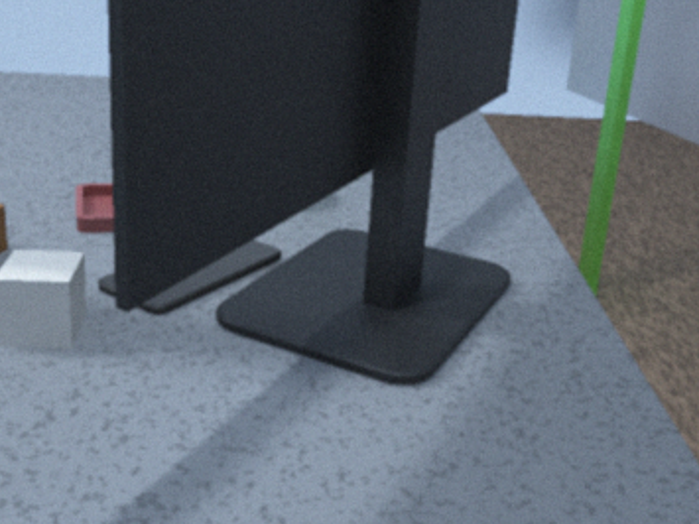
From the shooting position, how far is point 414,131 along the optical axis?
633mm

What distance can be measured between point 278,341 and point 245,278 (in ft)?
0.391

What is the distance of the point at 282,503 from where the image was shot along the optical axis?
19.07 inches

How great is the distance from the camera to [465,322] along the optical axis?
26.47 inches

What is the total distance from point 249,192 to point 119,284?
108mm

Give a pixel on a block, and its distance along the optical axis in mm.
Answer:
(40,298), 594 mm

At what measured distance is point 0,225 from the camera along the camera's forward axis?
29.14 inches

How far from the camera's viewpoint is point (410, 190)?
653 mm

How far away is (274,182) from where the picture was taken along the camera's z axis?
522 millimetres

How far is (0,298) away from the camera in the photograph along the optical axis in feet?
1.943

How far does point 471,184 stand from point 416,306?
0.347 m

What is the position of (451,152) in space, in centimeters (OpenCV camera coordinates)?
(12.6, -13.6, 111.5)

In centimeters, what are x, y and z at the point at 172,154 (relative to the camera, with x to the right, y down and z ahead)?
(-8.5, -5.2, 42.3)

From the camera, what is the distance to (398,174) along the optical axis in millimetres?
638
